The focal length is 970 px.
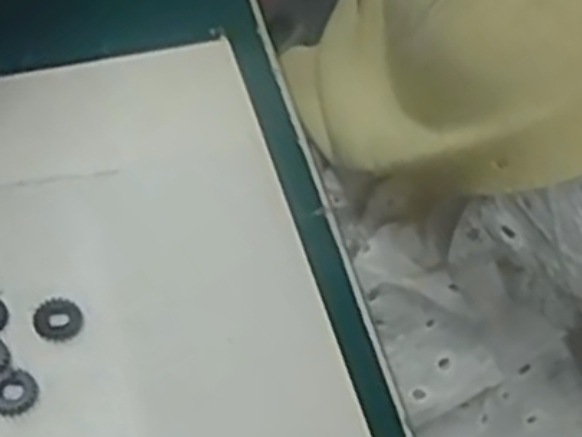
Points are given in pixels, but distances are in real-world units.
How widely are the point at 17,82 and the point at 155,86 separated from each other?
37mm

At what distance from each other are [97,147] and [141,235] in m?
0.03

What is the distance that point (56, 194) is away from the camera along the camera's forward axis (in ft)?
0.79

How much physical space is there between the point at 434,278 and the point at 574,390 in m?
0.06

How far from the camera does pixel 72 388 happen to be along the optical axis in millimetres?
207

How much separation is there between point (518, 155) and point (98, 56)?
0.383ft

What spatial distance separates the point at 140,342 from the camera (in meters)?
0.22

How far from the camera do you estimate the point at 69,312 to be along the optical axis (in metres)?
0.22

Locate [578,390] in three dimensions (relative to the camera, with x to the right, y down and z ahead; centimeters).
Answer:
(9.3, 5.6, 31.1)

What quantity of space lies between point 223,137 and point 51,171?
1.76 inches

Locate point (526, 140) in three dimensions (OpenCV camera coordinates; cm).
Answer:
(5.3, -1.7, 22.5)

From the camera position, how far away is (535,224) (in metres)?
0.24

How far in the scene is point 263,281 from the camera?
0.754 ft

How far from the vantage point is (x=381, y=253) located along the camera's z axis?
339mm

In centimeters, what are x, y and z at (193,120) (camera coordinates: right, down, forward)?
(-2.6, -2.5, 25.8)

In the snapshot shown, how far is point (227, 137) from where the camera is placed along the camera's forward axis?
25.4 cm

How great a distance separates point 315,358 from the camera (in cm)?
21.9
